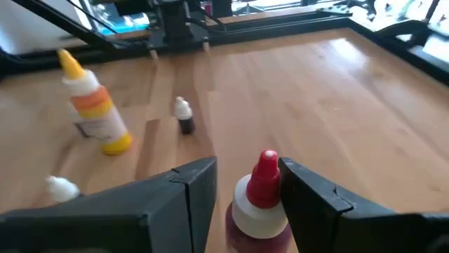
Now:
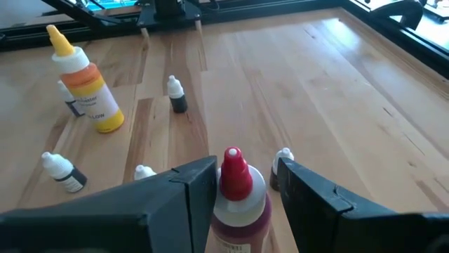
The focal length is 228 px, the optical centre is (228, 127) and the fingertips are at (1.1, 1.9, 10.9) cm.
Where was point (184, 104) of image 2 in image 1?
[191, 125]
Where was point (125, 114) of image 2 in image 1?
[133, 136]
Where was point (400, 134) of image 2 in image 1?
[419, 156]
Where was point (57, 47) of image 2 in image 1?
[68, 71]
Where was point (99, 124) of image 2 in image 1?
[107, 145]
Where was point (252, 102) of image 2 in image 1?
[261, 123]
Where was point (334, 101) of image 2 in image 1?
[345, 122]
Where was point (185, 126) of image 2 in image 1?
[193, 147]
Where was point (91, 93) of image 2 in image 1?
[100, 115]
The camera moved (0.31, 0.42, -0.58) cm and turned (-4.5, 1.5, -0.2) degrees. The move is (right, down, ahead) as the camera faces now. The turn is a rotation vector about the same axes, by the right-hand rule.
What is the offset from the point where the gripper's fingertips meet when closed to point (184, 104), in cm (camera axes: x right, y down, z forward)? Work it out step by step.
In image 1: (191, 125)
Lens distortion: small
Corrected for the turn = (191, 125) rotated by (4.5, -1.5, 0.2) degrees = (185, 107)
Shift in y = 107 - 104 = 3 px, too small to triangulate
Estimated depth ≈ 28.3 cm
Right of the camera = (x - centre x) * depth / focal length = (184 - 228) * 28.3 / 228 = -5.5 cm
Down from the camera = (y - centre y) * depth / focal length = (104 - 127) * 28.3 / 228 = -2.9 cm
From the fingertips = (right, down, depth) - fingertips = (-5.5, -2.9, 28.3) - (1.1, 1.9, 10.9) = (-6.6, -4.8, 17.4) cm
If I closed now, would that point be between the fingertips? no
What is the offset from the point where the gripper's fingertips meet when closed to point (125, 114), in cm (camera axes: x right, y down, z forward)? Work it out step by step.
In image 1: (133, 136)
Lens distortion: small
Corrected for the turn = (133, 136) rotated by (4.5, -1.5, 0.2) degrees = (126, 118)
Shift in y = 118 - 114 = 4 px, too small to triangulate
Estimated depth ≈ 29.5 cm
Right of the camera = (x - centre x) * depth / focal length = (125 - 228) * 29.5 / 228 = -13.3 cm
Down from the camera = (y - centre y) * depth / focal length = (114 - 127) * 29.5 / 228 = -1.7 cm
From the fingertips = (right, down, depth) - fingertips = (-13.3, -1.7, 29.5) - (1.1, 1.9, 10.9) = (-14.4, -3.6, 18.6) cm
If I closed now, would that point be between the fingertips? no
